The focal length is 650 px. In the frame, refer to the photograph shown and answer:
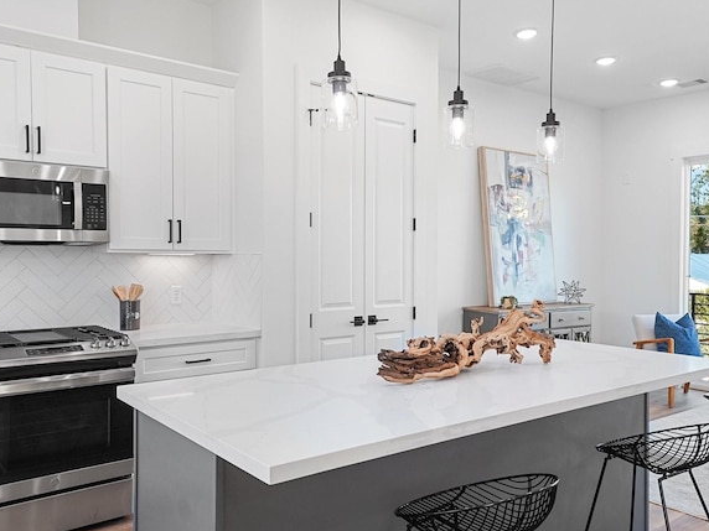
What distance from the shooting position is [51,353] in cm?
302

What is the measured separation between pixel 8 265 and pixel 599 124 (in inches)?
241

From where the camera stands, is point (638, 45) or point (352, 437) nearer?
point (352, 437)

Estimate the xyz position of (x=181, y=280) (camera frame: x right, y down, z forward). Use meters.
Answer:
(-1.11, 0.10, 4.16)

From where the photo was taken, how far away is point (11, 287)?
3483 millimetres

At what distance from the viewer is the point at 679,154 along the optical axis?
659cm

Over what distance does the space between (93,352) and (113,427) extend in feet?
1.32

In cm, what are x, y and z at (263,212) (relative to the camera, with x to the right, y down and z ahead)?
(-52, -30, 374)

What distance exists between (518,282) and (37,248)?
414 cm

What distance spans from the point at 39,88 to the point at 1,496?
6.45ft

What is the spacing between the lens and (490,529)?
1791 millimetres

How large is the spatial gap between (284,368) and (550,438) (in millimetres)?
1091

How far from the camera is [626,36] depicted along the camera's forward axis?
490cm

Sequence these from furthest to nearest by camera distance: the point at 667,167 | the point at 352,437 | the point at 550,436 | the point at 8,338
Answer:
the point at 667,167 > the point at 8,338 > the point at 550,436 > the point at 352,437

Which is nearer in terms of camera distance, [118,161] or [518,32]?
[118,161]

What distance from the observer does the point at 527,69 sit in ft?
18.7

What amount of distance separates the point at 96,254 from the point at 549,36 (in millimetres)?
3507

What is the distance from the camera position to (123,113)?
356 cm

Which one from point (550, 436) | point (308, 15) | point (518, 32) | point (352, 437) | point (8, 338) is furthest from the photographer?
point (518, 32)

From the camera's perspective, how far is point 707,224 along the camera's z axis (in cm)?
655

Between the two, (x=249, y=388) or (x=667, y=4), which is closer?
(x=249, y=388)

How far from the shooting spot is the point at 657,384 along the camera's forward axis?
2.40 m

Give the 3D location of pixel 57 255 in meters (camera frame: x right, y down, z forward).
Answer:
(-1.67, -0.06, 3.63)
